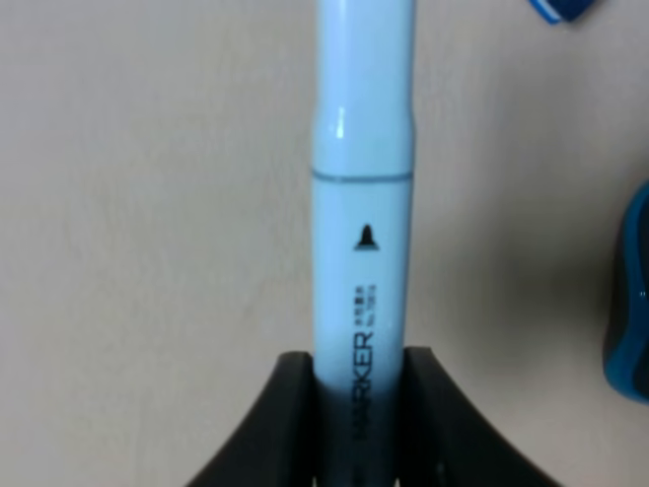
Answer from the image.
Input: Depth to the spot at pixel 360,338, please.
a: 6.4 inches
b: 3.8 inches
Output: b
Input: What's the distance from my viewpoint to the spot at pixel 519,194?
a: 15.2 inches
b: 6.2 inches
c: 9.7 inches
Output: c
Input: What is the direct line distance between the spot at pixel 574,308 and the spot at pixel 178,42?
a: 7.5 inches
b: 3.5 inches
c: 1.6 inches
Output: a
